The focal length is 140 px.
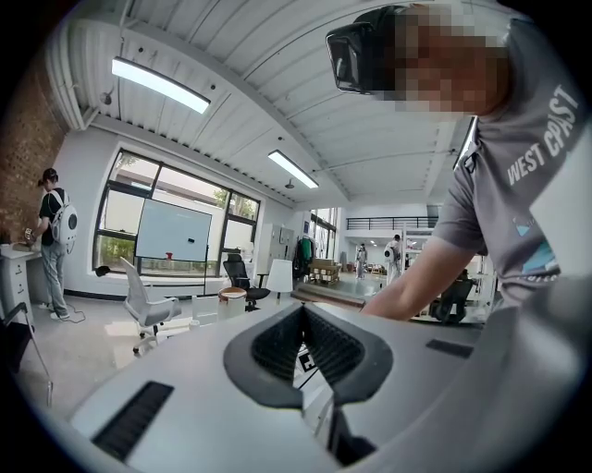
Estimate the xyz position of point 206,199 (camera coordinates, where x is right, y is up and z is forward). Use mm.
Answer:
(-2138, 885, 2850)

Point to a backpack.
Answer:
[65,223]

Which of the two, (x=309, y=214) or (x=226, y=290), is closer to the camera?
(x=226, y=290)

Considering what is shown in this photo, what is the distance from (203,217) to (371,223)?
5.717m

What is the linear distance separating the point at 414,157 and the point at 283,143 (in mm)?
2249

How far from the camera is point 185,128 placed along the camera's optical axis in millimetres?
1552

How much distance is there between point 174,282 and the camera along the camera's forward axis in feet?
6.758

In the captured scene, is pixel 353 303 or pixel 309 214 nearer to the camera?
pixel 353 303

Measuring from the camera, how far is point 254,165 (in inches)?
108.45

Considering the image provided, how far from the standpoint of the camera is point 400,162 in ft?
6.536

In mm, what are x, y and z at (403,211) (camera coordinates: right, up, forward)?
(4376, 1083, 4970)

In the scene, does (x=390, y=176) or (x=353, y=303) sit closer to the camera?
(x=390, y=176)

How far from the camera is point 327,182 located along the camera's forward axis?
3.168 m

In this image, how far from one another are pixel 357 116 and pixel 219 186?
3.177 m

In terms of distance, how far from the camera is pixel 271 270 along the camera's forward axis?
812 mm

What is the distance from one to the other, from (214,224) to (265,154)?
6.537ft

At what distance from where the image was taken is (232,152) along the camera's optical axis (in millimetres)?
2309

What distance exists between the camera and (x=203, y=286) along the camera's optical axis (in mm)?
2327
